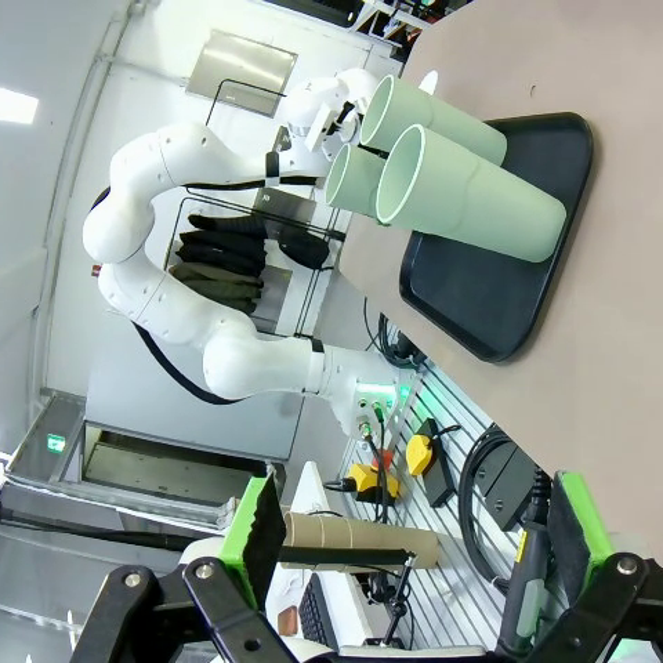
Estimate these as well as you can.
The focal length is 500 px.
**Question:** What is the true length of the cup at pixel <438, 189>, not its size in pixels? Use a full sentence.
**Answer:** The actual length of the cup at pixel <438, 189> is close to 16.9 centimeters.

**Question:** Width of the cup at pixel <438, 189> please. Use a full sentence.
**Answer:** The cup at pixel <438, 189> measures 7.2 centimeters across.

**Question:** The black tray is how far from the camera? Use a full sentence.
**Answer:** The black tray has a depth from the camera of 54.9 centimeters.

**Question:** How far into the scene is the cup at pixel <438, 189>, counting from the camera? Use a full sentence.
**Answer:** The distance from the camera to the cup at pixel <438, 189> is 37.3 centimeters.

